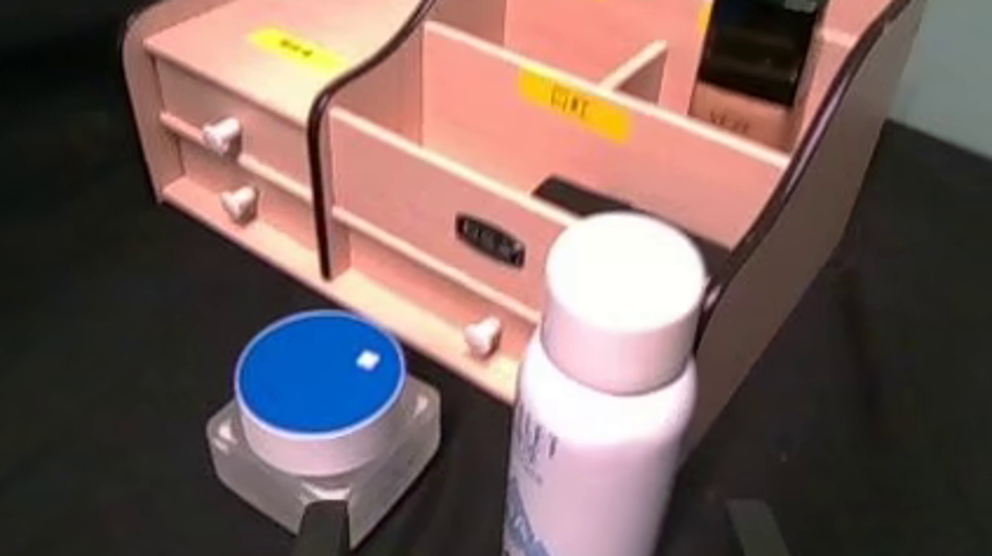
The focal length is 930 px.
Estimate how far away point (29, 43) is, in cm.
56.2
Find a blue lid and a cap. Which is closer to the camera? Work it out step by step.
Blue lid: at (320, 376), depth ~ 29.1 cm
Cap: at (627, 278), depth ~ 20.2 cm
Compare the depths: 20.2 < 29.1
Closer to the camera: cap
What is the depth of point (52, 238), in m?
0.42
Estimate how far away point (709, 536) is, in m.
0.32
